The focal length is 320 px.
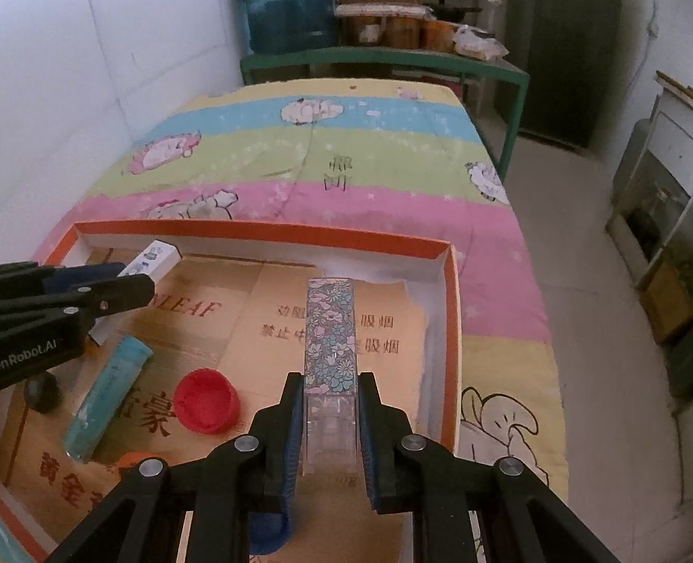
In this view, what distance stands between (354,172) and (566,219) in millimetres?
1209

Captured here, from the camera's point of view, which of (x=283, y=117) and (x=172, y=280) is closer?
(x=172, y=280)

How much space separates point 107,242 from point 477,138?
39.8cm

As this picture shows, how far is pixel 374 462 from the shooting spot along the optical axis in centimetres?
6.9

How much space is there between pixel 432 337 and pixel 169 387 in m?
0.14

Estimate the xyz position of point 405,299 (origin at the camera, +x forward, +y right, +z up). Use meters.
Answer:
(0.174, 0.032, -0.010)

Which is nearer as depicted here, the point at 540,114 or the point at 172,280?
the point at 172,280

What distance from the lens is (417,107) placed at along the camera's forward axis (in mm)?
386

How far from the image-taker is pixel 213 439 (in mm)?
125

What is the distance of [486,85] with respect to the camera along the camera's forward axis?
164.7 centimetres

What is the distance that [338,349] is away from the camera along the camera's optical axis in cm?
11.6

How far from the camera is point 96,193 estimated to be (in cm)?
29.0

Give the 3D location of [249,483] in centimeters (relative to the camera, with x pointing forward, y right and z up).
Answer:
(6.2, -2.3, -4.8)

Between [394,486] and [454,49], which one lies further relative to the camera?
[454,49]

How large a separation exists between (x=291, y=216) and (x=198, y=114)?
0.35 meters

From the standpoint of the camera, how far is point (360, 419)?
9.5 cm

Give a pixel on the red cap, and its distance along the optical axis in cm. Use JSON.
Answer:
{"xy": [206, 408], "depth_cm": 12.6}

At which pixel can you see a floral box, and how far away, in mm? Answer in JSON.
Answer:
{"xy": [331, 344], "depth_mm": 117}

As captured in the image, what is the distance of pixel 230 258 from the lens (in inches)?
7.82
